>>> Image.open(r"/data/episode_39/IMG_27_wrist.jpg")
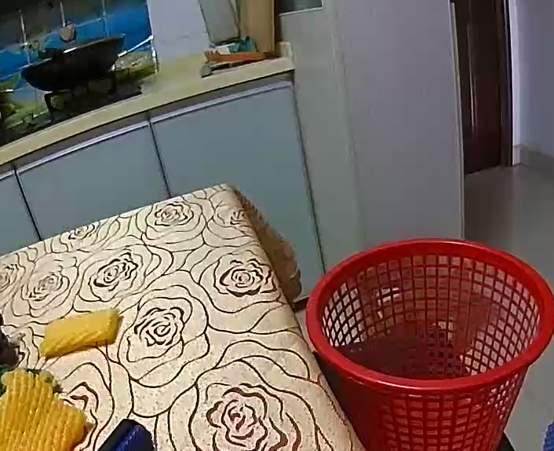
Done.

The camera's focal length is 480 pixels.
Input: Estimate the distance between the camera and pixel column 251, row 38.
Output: About 4.2 ft
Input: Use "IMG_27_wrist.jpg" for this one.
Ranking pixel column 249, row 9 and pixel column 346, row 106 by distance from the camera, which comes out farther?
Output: Pixel column 249, row 9
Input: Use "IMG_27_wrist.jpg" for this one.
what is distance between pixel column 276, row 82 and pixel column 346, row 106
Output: About 0.9 ft
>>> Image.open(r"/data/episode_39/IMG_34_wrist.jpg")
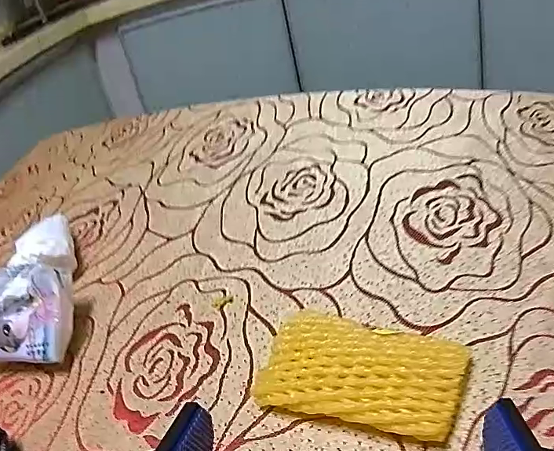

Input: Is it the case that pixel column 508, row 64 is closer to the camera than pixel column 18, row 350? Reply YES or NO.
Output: NO
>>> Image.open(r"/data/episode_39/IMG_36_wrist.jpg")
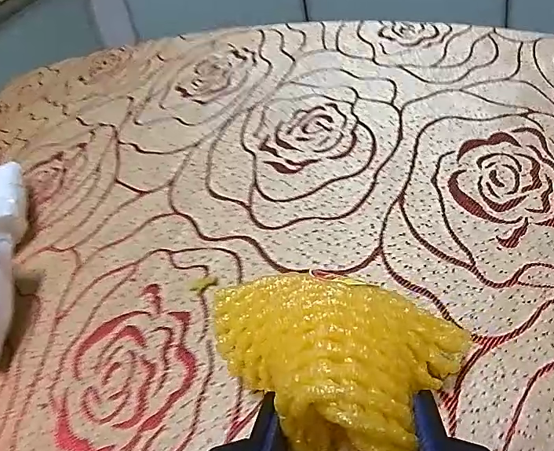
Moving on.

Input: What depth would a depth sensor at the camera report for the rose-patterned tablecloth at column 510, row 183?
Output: About 0.6 ft
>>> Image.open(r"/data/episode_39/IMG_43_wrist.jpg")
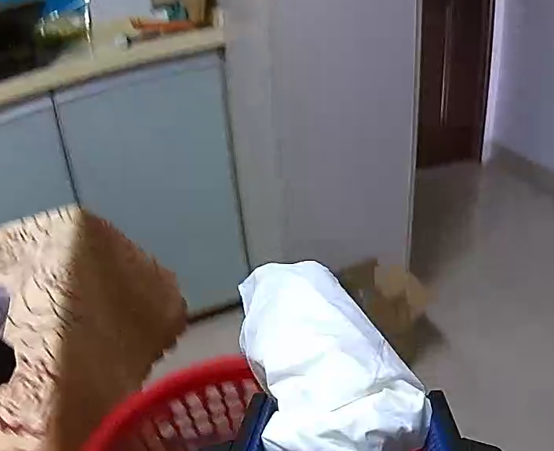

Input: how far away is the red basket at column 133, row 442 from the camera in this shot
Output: About 0.9 ft
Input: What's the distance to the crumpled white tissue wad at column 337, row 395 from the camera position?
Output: About 0.3 ft
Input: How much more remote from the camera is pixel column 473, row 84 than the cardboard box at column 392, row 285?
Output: About 3.3 ft
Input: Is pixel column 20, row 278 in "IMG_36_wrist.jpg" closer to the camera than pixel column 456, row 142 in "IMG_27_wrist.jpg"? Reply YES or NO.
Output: YES
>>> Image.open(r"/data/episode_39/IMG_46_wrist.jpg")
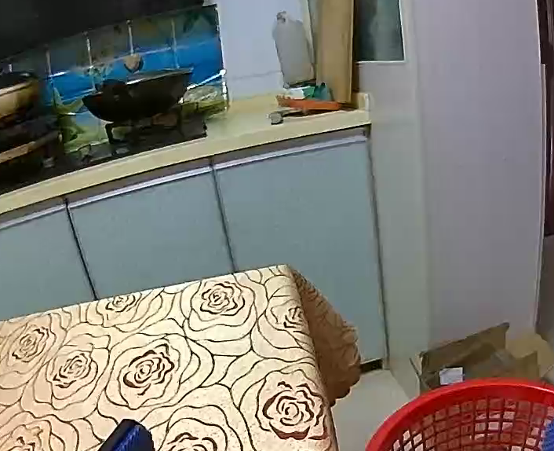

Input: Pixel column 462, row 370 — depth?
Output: About 3.5 ft
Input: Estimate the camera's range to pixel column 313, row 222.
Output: About 4.0 ft
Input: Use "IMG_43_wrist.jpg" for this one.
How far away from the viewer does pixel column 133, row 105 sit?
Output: About 3.3 ft
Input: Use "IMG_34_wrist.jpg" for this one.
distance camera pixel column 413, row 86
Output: About 3.0 ft
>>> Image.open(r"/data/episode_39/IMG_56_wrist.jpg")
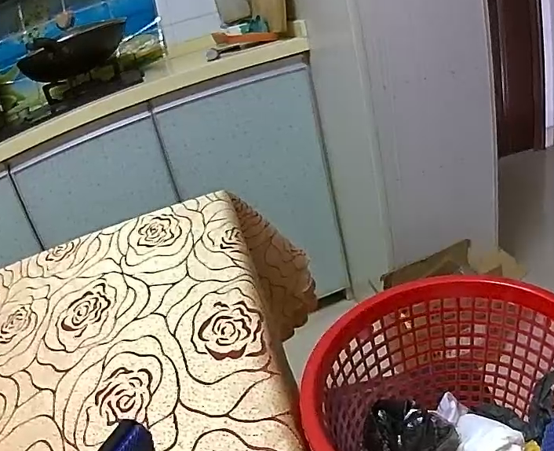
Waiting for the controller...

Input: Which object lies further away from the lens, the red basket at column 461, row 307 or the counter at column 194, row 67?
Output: The counter
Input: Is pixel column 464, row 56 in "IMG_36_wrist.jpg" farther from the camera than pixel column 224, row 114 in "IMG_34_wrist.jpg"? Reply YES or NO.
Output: NO
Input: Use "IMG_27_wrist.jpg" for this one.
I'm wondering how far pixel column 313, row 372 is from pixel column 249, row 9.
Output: About 3.9 ft
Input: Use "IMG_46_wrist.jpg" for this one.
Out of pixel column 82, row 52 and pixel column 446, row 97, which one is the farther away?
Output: Pixel column 82, row 52
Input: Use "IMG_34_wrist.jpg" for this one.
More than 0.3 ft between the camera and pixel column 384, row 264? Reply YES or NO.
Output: YES
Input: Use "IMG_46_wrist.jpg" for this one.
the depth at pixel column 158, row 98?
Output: About 4.1 ft
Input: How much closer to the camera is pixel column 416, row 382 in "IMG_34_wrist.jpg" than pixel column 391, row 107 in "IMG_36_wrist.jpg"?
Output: 0.3 ft
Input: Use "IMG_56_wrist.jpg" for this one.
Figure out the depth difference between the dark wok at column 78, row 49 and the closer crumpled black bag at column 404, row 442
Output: About 2.8 ft
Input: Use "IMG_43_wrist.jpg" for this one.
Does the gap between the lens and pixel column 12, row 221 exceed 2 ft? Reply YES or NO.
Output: YES
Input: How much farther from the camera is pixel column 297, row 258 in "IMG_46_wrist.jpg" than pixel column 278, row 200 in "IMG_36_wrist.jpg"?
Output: 3.4 ft
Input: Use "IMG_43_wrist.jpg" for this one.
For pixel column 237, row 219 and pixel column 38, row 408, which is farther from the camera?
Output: Pixel column 237, row 219
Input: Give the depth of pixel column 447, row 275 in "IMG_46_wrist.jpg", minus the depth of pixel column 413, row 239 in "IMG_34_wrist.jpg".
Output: 2.5 ft
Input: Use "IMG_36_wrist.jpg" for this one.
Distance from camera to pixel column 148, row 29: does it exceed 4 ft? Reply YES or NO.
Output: NO
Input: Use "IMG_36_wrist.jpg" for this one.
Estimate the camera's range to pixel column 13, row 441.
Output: About 0.5 ft
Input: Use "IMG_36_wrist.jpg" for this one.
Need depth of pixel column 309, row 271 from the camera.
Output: About 0.6 ft
